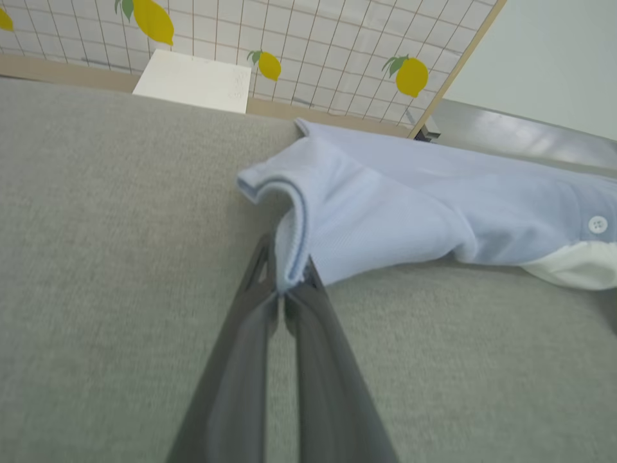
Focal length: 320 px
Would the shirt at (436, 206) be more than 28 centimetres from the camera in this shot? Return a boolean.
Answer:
False
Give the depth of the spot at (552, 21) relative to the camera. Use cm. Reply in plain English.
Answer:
The depth of the spot at (552, 21) is 83.8 centimetres.
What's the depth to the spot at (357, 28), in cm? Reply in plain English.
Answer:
From the lens, the spot at (357, 28) is about 65.1 centimetres away.
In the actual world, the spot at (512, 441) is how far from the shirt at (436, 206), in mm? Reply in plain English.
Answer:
Going straight from the spot at (512, 441) to the shirt at (436, 206) covers 125 millimetres.
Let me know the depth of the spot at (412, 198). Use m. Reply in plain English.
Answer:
In camera coordinates, the spot at (412, 198) has a depth of 0.181 metres.
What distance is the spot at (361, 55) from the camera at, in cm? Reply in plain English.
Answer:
The z-distance from the camera to the spot at (361, 55) is 70.0 centimetres.
